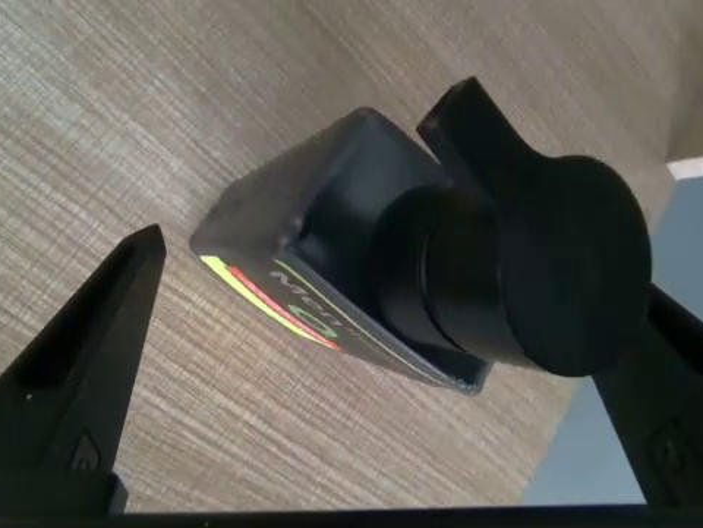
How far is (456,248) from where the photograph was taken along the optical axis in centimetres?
7.5

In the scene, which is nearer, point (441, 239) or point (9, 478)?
point (9, 478)

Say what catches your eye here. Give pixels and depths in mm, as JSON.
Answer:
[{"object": "black box", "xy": [314, 279], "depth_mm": 94}]

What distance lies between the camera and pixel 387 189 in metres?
0.100

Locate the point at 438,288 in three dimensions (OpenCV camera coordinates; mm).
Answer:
(14, 4, 79)

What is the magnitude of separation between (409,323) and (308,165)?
0.130 ft

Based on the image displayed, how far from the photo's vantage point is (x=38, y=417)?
0.216 feet

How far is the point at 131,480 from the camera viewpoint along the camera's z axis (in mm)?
162

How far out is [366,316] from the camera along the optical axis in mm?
98

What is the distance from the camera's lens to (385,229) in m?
0.094

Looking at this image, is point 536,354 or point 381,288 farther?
point 381,288

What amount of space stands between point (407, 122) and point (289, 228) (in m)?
0.139

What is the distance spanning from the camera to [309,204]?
0.093 m

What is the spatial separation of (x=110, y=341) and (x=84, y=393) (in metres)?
0.012

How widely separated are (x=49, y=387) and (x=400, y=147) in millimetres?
79

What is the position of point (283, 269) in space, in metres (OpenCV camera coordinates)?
(-0.014, 0.001, 0.098)

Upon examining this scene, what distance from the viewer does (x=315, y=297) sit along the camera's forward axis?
0.101m
